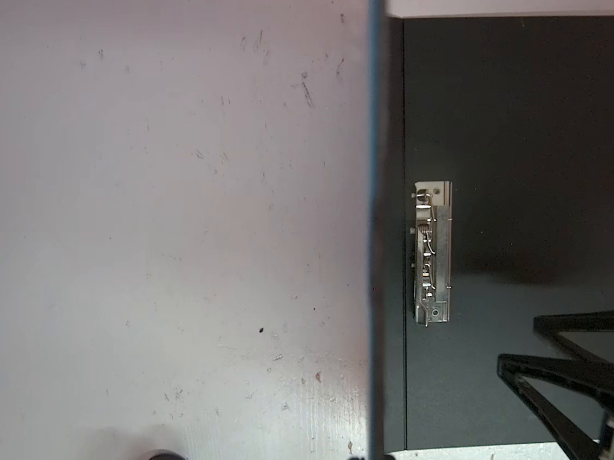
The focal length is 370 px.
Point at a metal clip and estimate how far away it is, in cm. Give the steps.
Position in the image: (432, 231)
Endpoints: (429, 322), (431, 182)
Size in the image = sqrt((431 - 429)**2 + (322 - 182)**2) = 140 px
True size ~ 10.1 cm
Depth = focal length * true size / size in the image = 370 * 10.1 / 140 = 26.7 cm
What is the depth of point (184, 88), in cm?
25.2
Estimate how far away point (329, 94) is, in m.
0.258
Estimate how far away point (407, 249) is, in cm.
27.8
